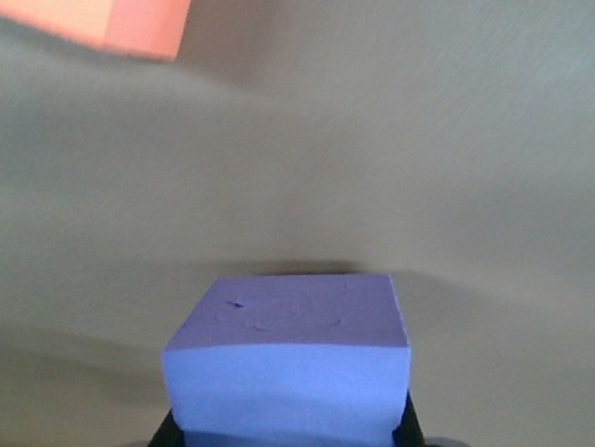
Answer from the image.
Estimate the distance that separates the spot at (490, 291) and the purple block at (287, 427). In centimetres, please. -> 10.4
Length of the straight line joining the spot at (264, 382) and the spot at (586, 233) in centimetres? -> 13.4
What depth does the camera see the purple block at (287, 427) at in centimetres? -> 12.4
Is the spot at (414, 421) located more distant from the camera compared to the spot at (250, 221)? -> no
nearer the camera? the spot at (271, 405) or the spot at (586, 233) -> spot at (271, 405)
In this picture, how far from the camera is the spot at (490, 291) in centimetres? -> 19.3
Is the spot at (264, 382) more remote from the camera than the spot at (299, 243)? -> no
